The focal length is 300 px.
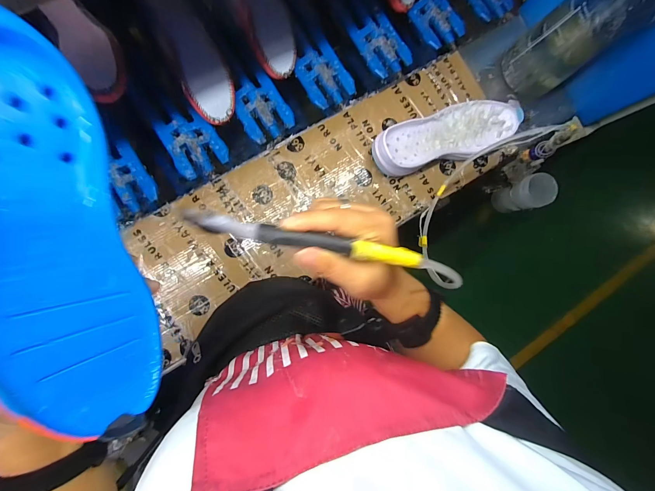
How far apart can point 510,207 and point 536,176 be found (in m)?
0.104

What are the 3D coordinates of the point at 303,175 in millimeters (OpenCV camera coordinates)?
(-43, -125, 531)

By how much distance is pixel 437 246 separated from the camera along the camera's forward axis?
129.3cm

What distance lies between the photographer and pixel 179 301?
1.616ft

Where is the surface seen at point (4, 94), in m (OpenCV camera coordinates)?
(-0.188, -0.088, 0.174)

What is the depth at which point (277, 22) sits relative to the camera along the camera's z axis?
21.26 inches

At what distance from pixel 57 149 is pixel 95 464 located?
0.263 m

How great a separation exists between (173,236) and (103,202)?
30.7 cm

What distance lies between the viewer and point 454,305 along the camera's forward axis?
1310 mm

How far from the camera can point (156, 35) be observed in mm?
507

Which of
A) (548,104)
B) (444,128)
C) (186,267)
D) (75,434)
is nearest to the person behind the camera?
(75,434)

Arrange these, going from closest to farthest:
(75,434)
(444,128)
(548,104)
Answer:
(75,434) → (444,128) → (548,104)

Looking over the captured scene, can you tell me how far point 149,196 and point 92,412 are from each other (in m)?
0.412

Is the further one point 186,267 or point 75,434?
point 186,267

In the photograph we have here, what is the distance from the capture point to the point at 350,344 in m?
0.282

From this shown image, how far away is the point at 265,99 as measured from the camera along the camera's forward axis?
0.566m

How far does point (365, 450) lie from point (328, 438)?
1.00 inches

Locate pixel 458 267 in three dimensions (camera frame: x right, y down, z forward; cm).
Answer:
(54.0, 9.2, 123.7)

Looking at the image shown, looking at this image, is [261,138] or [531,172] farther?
[531,172]

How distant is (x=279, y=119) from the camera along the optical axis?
22.80 inches

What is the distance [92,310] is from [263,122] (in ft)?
1.479

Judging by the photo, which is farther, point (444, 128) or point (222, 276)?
point (444, 128)

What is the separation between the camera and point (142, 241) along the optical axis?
0.484m
